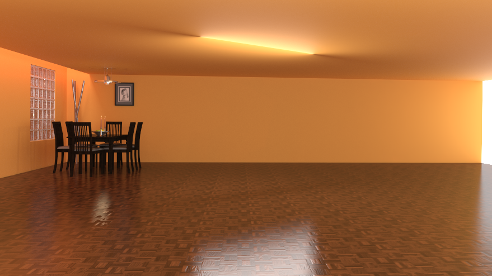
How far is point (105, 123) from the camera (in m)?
8.345
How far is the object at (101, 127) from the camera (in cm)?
783.6
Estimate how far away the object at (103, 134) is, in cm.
808.9
